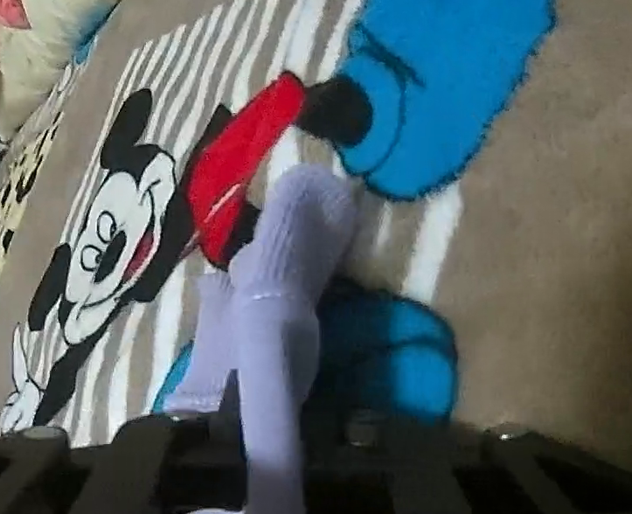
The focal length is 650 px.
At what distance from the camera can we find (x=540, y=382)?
0.372ft

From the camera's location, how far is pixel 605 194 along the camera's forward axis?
0.116 metres

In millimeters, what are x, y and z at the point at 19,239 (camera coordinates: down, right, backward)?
(-14, -255, -521)

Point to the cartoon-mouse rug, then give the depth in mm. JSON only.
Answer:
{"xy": [110, 232], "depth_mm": 328}

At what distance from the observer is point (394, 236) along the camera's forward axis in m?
0.158

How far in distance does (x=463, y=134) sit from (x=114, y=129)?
29.7cm

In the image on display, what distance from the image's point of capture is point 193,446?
0.103m

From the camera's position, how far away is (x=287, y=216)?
14.5 cm

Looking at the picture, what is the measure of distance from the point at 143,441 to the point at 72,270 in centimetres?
29.0

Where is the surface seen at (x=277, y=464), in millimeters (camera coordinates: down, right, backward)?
(32, -6, -97)

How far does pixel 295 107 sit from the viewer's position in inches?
8.62

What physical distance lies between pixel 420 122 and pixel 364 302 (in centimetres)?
4.9

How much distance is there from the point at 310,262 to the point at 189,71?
0.726 ft

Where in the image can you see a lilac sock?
[281,284]

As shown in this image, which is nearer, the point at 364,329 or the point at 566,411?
the point at 566,411

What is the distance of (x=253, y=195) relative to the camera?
22.0 centimetres

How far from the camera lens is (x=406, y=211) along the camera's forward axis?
0.521 feet

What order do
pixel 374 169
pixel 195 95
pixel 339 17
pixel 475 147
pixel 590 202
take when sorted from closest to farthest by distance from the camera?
pixel 590 202 < pixel 475 147 < pixel 374 169 < pixel 339 17 < pixel 195 95

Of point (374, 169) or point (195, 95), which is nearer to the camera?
point (374, 169)
